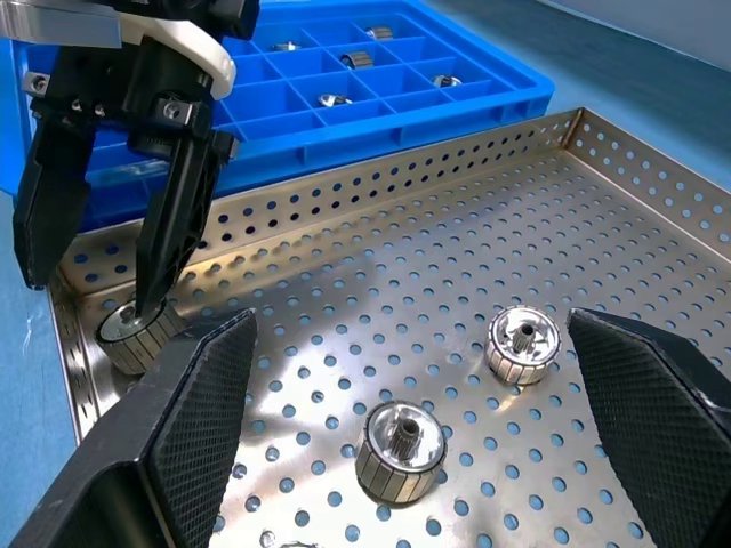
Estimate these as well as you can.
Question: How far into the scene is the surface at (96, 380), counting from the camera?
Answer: ~20 centimeters

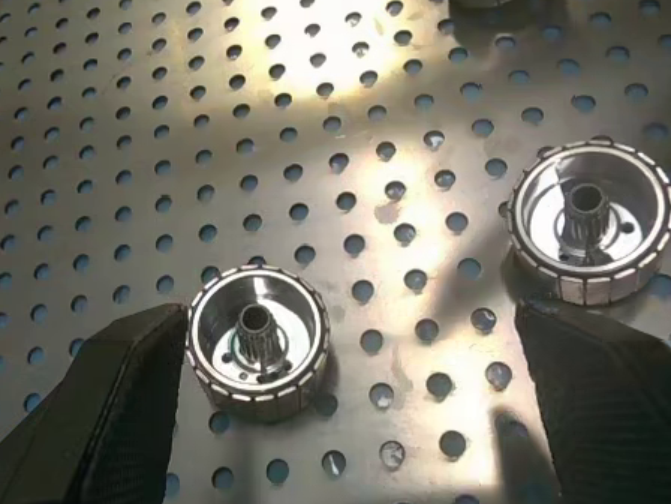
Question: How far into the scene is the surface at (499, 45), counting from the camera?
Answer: ~20 centimeters

